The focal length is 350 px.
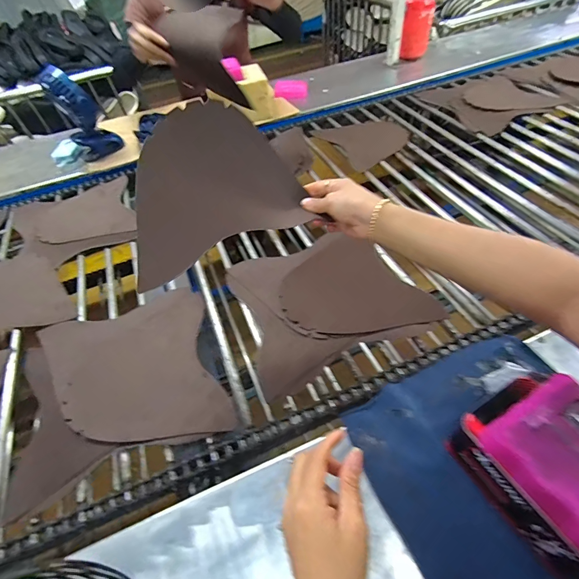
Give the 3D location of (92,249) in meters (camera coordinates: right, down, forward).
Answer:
(-0.427, -0.086, 0.756)

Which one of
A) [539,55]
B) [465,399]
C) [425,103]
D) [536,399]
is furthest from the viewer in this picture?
[539,55]

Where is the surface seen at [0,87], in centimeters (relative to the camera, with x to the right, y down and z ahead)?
(-108.5, -75.7, 130.8)

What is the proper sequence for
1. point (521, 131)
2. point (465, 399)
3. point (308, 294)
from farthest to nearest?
1. point (521, 131)
2. point (308, 294)
3. point (465, 399)

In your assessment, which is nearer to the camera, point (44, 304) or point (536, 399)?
point (536, 399)

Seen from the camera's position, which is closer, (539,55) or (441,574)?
(441,574)

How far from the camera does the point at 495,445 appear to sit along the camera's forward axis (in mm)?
319

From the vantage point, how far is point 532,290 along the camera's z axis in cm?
32.3

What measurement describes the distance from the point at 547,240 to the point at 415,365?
400mm

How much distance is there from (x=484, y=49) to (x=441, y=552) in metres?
1.597

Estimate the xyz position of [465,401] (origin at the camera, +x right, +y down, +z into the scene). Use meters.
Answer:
(0.229, 0.146, 0.454)

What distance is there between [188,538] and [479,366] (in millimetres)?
431

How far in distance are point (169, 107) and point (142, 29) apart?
0.338 m

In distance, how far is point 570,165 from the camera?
80.7cm

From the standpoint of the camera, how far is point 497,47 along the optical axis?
1290 millimetres

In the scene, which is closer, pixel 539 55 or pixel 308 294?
pixel 308 294

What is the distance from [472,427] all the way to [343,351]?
22.2cm

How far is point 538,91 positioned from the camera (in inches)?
41.26

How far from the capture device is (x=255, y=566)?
1.227 feet

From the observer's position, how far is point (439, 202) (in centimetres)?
78.1

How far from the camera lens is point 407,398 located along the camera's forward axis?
1.500ft

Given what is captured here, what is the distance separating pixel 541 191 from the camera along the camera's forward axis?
757mm

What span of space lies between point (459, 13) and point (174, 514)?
1.908m
